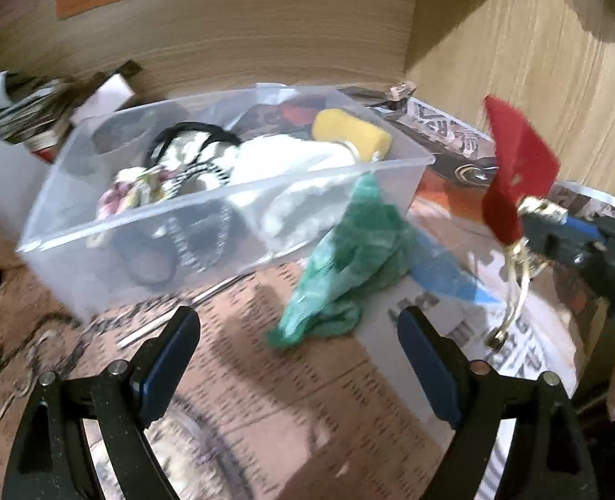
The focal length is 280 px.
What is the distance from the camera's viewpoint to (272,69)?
0.328 metres

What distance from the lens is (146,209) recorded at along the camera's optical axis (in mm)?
109

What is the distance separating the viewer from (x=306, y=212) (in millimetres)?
160

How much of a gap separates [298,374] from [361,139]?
0.525ft

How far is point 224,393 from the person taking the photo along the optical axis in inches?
5.11

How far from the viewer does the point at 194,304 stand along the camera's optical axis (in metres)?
0.165

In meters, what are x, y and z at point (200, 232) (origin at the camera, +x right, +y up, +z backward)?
(-0.055, 0.008, -0.135)

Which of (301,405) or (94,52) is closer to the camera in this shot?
(301,405)

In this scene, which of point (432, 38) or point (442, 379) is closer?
point (442, 379)

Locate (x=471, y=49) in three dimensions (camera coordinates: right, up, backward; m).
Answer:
(0.237, 0.277, -0.267)

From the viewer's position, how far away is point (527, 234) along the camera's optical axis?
0.351 feet

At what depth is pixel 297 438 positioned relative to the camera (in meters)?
0.116

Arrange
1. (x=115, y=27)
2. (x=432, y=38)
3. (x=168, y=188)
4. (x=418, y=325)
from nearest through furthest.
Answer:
(x=418, y=325), (x=168, y=188), (x=115, y=27), (x=432, y=38)

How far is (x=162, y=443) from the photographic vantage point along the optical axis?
104 millimetres

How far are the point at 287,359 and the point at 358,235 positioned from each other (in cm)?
8.0

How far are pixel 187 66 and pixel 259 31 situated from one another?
105 millimetres

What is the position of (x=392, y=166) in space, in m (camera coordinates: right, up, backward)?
(0.051, 0.049, -0.157)

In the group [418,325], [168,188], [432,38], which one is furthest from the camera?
[432,38]

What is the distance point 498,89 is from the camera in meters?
0.261

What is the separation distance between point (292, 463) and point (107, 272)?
0.138 metres

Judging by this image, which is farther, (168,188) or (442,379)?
(168,188)

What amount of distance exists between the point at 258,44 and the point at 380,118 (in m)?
0.219

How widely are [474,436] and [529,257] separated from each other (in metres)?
0.104
